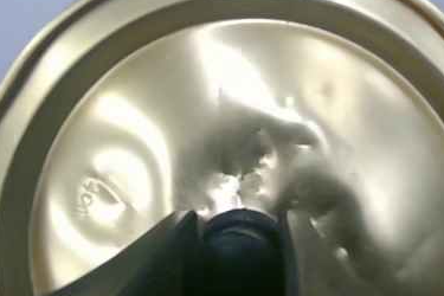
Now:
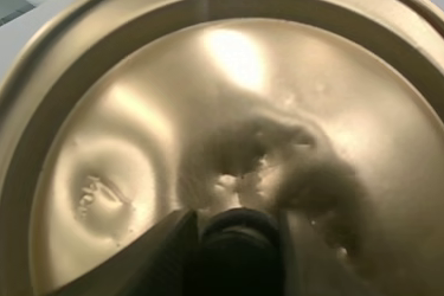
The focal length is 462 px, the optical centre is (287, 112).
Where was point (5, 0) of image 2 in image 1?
out of view
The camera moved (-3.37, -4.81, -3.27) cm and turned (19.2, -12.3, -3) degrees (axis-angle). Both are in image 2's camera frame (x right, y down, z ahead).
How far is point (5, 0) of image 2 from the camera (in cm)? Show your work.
Same point in image 1: out of view, so can't triangulate
Depth ≈ 318.9 cm
